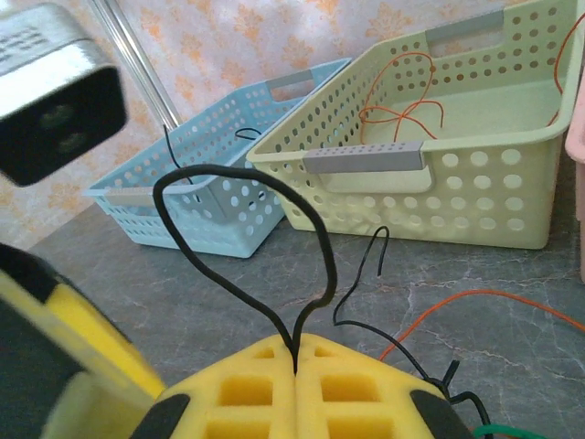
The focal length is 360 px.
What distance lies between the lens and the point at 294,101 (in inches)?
20.19

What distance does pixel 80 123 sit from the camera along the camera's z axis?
0.346 ft

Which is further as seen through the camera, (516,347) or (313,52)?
(313,52)

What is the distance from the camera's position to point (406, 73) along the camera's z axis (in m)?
0.450

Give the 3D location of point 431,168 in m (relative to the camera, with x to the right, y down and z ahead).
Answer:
(0.077, -0.027, 0.202)

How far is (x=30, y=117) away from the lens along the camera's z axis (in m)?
0.090

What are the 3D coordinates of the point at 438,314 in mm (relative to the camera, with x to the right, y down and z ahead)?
(81, 56, 203)

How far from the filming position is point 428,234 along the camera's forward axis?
0.803 feet

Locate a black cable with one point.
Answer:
(229, 183)

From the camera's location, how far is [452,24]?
0.397m

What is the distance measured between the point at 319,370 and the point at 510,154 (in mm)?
157

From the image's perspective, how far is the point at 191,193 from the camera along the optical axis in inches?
10.73

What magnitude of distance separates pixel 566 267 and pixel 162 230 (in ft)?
1.064

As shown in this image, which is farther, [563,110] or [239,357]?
[563,110]

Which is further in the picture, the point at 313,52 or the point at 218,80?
the point at 218,80

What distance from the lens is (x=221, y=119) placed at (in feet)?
1.740

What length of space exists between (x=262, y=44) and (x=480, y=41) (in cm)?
31.0

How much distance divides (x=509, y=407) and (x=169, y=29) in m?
0.710
